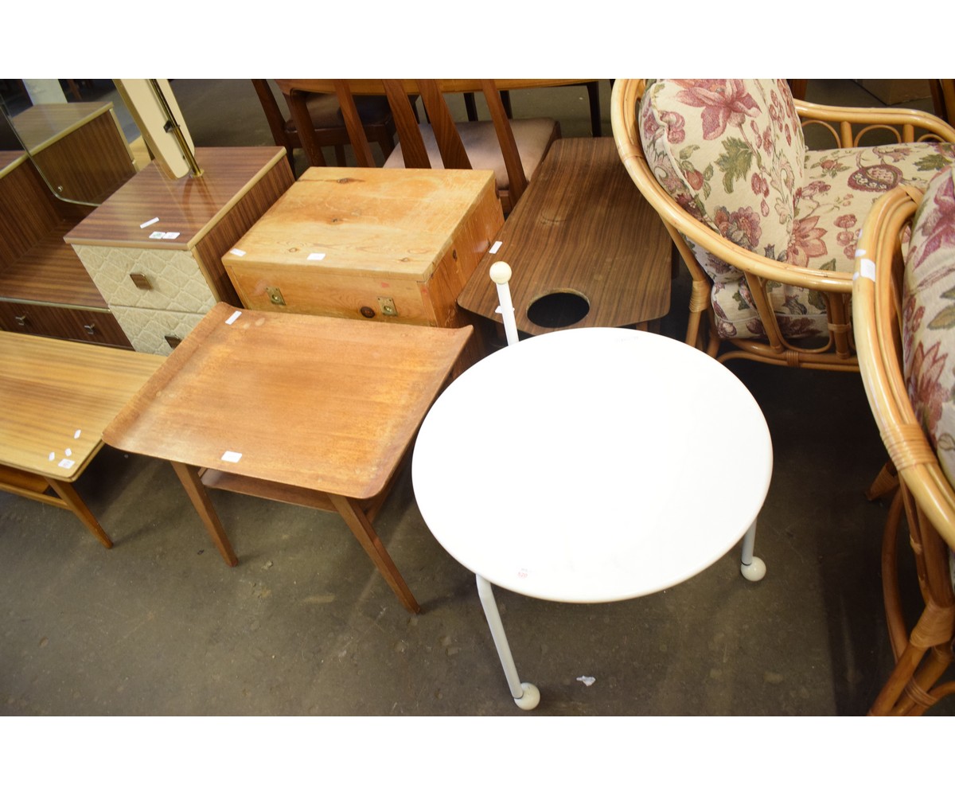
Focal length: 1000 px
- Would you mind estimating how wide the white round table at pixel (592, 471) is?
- 0.57m
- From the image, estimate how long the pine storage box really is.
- 0.61m
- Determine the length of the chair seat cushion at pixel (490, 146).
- 0.44m
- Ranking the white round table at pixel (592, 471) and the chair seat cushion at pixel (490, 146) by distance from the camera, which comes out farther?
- The chair seat cushion
